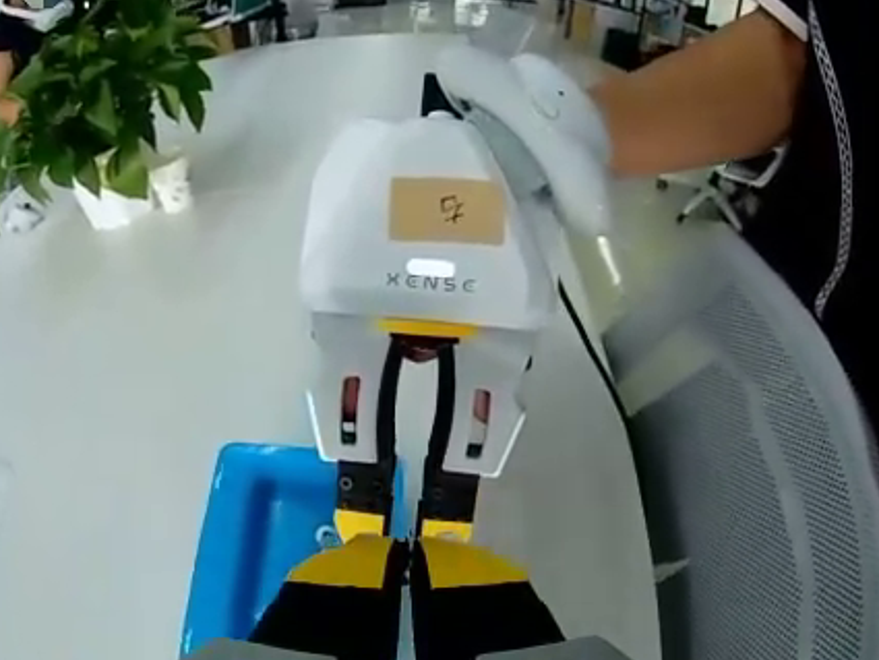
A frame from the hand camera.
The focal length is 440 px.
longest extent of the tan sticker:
25 millimeters
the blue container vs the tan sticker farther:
The blue container
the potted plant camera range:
362 millimeters
